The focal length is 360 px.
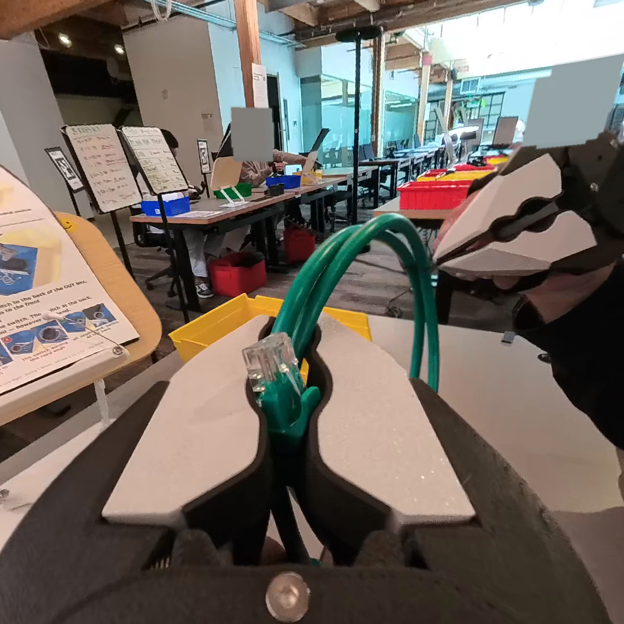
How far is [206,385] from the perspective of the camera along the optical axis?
0.291ft

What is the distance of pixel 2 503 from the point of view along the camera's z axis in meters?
0.405

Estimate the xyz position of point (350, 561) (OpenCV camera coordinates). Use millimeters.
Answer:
(30, 201, 275)

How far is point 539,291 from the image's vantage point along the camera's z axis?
29.7 cm

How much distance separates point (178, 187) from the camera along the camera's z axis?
188.7 cm

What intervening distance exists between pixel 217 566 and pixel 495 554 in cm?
4.3

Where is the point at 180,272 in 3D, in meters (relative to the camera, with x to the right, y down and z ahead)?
(-1.015, -0.302, 2.743)

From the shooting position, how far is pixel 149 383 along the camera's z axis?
0.652 metres

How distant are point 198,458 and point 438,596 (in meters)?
0.047

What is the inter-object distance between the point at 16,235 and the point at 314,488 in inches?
20.71

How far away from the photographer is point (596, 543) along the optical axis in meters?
0.360

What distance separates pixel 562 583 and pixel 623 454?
0.576m

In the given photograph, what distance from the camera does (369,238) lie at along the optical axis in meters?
0.123

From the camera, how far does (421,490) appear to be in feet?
0.214

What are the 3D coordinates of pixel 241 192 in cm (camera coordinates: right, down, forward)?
(-61.6, -100.6, 314.1)

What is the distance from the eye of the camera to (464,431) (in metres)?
0.079
